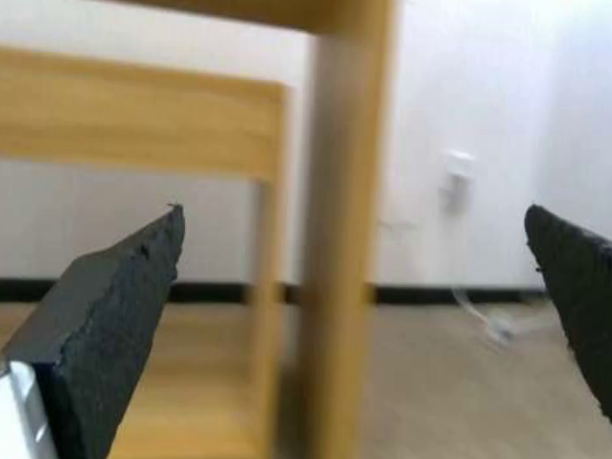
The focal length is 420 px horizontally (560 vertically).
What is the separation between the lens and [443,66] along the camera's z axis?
1226 mm

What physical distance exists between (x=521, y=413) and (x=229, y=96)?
0.83 m

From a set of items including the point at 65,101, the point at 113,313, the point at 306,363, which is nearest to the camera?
the point at 113,313

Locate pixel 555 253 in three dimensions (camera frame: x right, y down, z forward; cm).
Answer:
(6.5, 0.5, 10.6)

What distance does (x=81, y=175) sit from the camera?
1.11 meters

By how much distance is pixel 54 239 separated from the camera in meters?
1.13

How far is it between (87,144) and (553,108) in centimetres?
134.2

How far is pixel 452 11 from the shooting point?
3.924 feet

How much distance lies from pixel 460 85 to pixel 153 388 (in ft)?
3.40

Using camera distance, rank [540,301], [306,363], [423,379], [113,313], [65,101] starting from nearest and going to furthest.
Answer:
[113,313] < [65,101] < [306,363] < [423,379] < [540,301]

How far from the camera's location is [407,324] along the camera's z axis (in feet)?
4.08

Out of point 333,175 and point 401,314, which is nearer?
point 333,175

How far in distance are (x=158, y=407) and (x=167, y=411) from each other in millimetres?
18

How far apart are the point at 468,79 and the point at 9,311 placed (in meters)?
1.25

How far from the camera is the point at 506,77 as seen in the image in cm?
126.1

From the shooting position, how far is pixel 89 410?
0.08 meters

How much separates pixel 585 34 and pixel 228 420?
4.438 feet

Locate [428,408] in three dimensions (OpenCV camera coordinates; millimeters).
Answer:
(271, 296, 916)

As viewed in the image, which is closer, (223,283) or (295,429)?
(295,429)

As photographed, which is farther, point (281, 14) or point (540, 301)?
point (540, 301)

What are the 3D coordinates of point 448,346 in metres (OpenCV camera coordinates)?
(0.397, 0.243, 1.155)

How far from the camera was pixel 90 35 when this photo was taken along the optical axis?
1050 mm

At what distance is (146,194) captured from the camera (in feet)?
3.79
